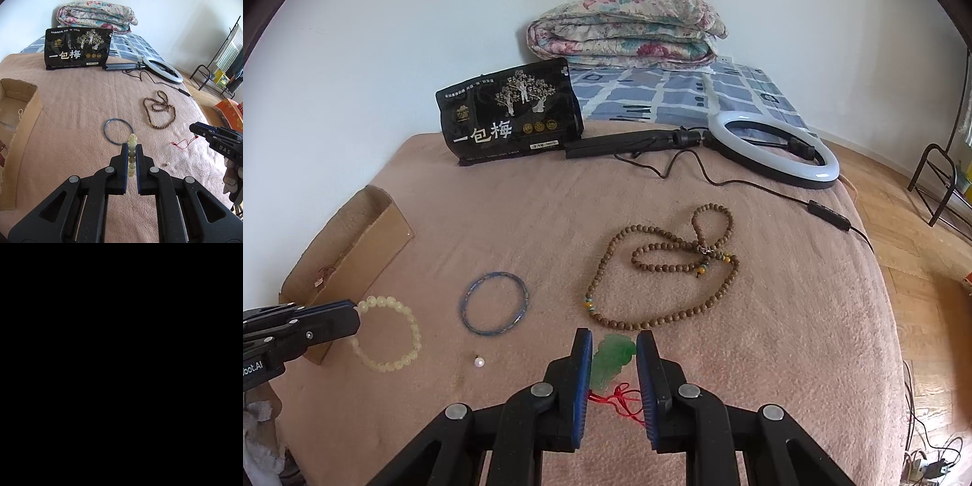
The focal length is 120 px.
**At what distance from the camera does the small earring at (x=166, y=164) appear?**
Around 0.241 meters.

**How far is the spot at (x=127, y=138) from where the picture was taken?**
Around 0.257 meters.

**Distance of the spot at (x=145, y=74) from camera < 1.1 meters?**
Yes.

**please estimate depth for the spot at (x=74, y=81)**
Around 0.318 meters.

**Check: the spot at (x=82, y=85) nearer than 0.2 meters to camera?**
No.

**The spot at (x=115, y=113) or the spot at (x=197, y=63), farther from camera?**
The spot at (x=197, y=63).

